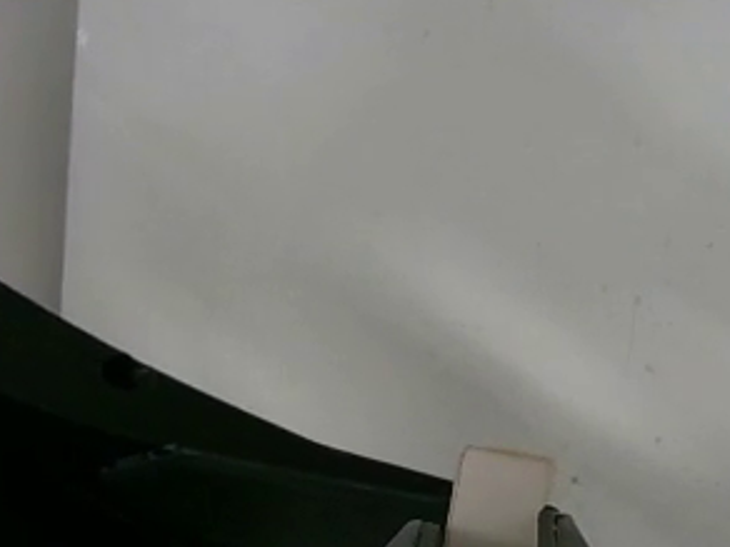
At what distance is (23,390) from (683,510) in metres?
0.175

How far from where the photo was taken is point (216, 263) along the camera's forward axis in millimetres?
502

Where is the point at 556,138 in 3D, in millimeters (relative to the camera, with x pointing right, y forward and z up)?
(58, 303, 41)

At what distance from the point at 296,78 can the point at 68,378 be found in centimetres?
26.3

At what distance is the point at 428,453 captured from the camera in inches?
14.29

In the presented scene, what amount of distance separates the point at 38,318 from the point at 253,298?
0.280 metres

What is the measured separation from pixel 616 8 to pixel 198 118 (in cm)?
27.1

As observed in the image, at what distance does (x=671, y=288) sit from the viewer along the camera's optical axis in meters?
0.266

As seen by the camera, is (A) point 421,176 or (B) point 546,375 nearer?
(B) point 546,375

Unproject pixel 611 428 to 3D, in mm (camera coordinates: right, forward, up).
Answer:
(73, 287, -46)

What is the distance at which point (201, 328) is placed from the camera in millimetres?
520

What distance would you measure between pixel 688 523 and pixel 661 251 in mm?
77

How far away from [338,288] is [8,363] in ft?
0.760

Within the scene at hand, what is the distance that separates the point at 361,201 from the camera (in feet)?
1.293

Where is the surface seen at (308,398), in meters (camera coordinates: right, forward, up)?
(-0.024, 0.435, -0.055)

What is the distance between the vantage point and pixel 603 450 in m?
0.289

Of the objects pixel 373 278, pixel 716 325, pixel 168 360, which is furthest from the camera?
pixel 168 360

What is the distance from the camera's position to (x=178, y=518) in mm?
199

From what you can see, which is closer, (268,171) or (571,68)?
(571,68)

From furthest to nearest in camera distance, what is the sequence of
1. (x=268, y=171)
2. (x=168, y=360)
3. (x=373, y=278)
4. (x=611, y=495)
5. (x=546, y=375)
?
(x=168, y=360)
(x=268, y=171)
(x=373, y=278)
(x=546, y=375)
(x=611, y=495)

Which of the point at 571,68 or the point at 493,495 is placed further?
the point at 571,68

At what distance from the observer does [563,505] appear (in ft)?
0.998

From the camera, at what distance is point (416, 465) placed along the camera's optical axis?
0.371 meters
